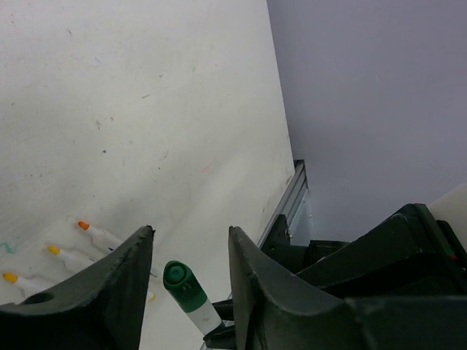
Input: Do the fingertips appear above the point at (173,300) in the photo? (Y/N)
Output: Y
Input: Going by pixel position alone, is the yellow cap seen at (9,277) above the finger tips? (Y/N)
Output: N
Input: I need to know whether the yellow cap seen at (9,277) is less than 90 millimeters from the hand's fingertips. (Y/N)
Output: N
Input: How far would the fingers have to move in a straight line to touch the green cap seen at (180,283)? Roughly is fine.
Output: Roughly 0.03 meters
